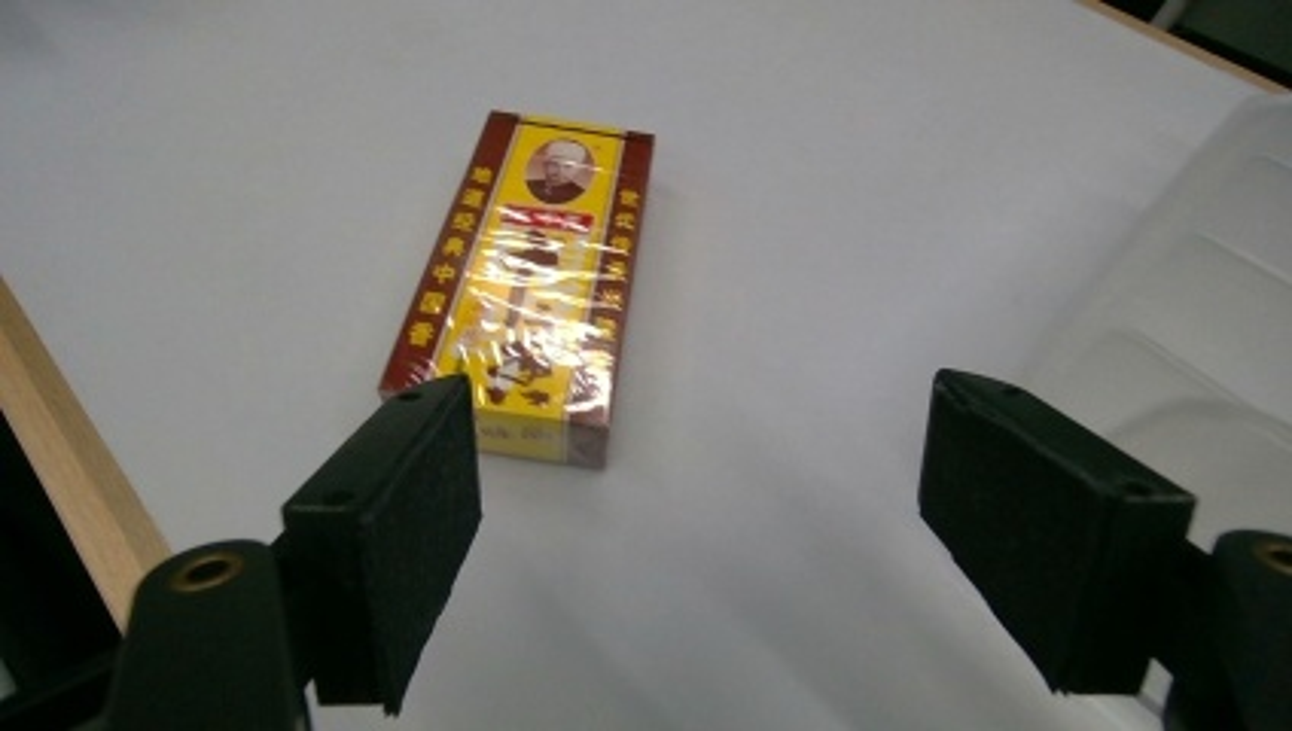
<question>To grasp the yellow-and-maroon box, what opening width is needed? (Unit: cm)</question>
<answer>5.7 cm.</answer>
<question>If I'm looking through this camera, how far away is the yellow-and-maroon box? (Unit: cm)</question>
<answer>18.2 cm.</answer>
